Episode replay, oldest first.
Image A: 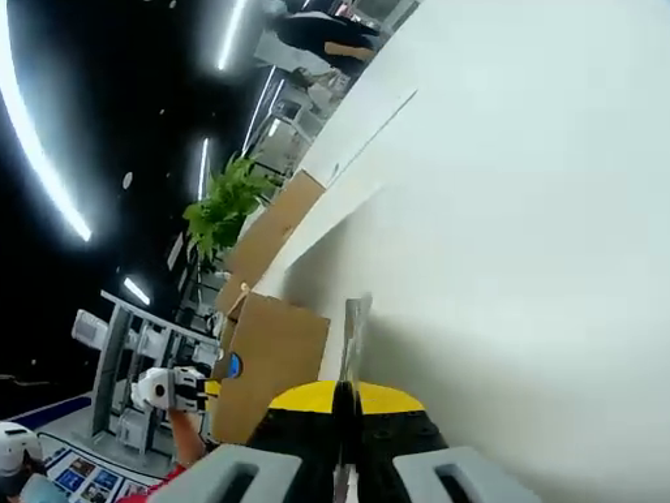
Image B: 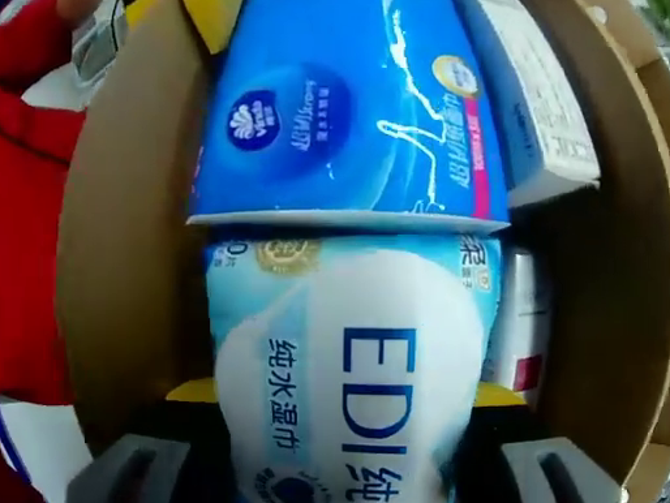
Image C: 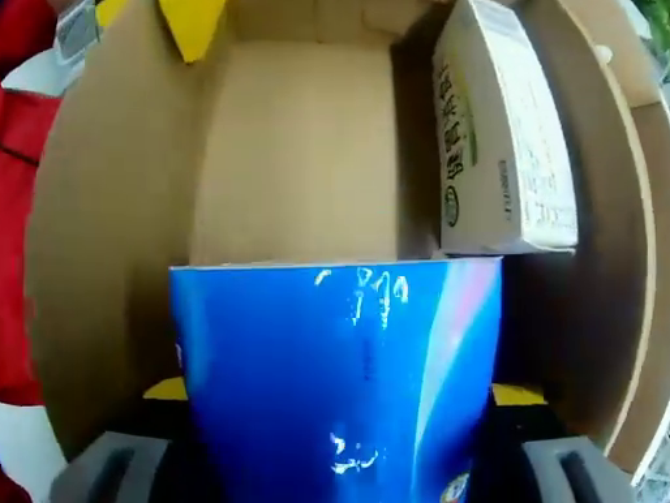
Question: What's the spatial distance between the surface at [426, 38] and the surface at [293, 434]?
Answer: ~19.0 cm

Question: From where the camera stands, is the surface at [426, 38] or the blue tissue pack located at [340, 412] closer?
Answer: the blue tissue pack located at [340, 412]

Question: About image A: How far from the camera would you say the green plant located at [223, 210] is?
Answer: ~81.0 cm

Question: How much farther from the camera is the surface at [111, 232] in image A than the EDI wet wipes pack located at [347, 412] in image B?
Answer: 256.5 cm

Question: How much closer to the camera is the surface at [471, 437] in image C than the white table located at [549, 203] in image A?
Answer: 4.9 cm

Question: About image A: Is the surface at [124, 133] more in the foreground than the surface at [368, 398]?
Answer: no

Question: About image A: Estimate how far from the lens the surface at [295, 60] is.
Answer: ~429.5 cm

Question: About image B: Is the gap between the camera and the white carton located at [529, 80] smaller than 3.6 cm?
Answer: no

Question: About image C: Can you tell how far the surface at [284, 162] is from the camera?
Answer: ~12.4 cm

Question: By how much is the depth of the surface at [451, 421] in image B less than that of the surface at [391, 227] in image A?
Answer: 21.5 cm

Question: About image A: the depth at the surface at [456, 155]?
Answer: ~21.1 cm

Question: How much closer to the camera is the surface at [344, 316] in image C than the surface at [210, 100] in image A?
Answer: 358.5 cm

